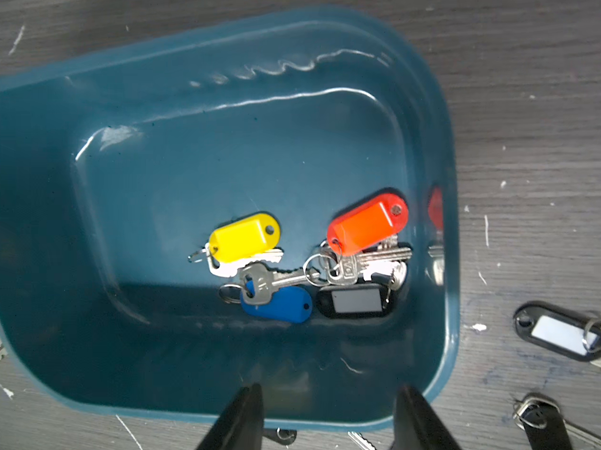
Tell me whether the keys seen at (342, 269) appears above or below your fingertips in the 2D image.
above

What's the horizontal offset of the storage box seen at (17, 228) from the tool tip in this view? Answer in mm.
left 174 millimetres

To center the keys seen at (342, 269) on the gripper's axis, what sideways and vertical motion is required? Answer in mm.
right 2 millimetres, down 23 millimetres

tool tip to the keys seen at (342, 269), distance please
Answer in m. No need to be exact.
0.10 metres

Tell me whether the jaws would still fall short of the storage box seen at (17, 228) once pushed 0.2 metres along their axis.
no

